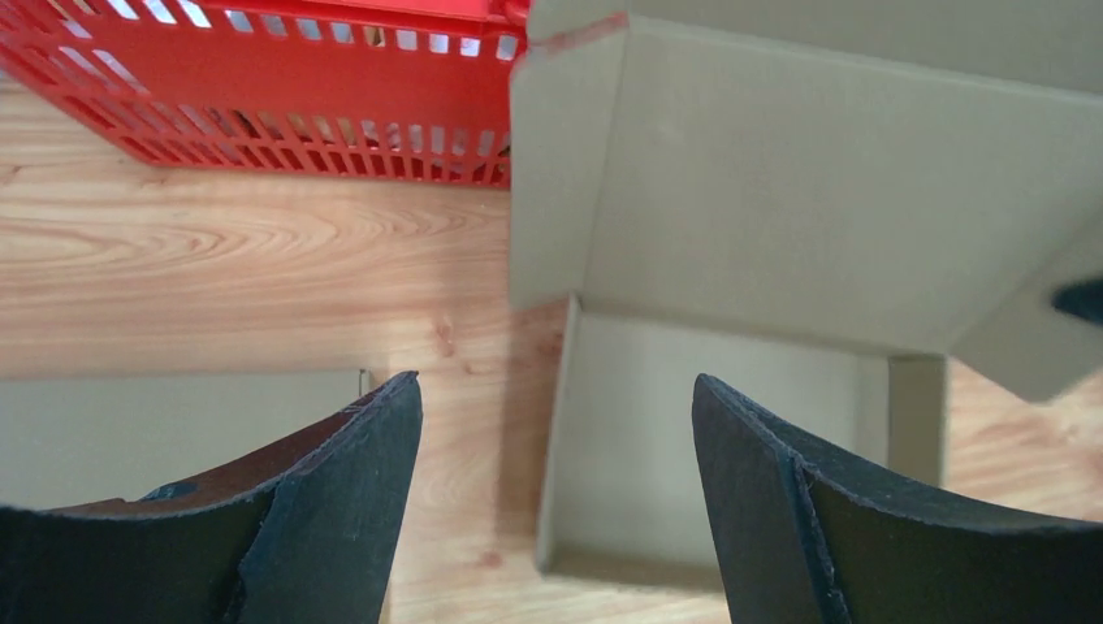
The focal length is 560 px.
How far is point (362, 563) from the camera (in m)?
0.103
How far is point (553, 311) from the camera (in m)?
0.466
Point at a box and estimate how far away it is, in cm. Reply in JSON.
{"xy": [809, 181], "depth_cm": 28.7}
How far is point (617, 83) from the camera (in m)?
0.260
